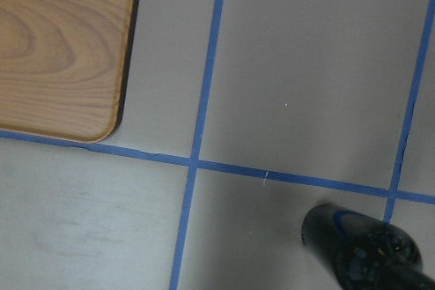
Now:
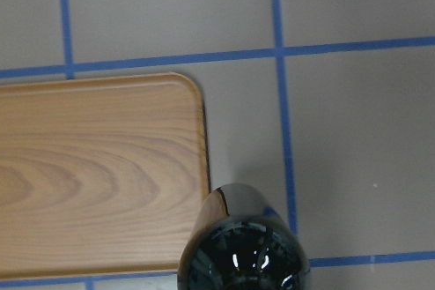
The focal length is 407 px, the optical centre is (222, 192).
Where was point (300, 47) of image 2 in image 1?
out of view
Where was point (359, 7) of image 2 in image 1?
out of view
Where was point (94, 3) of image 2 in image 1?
out of view
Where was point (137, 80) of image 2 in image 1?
out of view
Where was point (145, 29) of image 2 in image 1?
out of view
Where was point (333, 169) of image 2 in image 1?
[249, 81]
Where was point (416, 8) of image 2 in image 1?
out of view
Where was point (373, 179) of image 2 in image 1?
[285, 99]
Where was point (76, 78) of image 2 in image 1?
out of view
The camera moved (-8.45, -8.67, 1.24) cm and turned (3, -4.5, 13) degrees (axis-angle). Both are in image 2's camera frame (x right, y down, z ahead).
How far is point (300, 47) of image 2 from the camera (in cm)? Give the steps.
Match in image 1: out of view, so can't triangulate
Depth ≈ 46.0 cm
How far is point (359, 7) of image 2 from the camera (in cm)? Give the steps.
Match in image 1: out of view, so can't triangulate
Depth ≈ 45.6 cm
